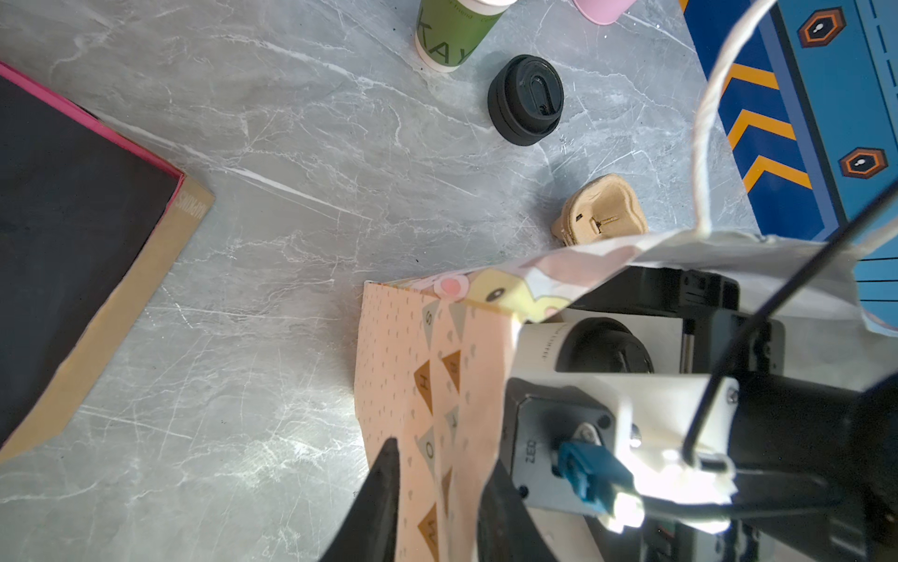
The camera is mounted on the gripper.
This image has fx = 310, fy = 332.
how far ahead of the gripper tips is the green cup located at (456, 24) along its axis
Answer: 0.292 m
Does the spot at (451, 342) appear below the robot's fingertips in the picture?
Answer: no
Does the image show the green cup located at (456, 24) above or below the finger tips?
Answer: above
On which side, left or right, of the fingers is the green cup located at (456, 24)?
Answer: right
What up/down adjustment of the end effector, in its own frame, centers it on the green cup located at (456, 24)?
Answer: 0.150 m up
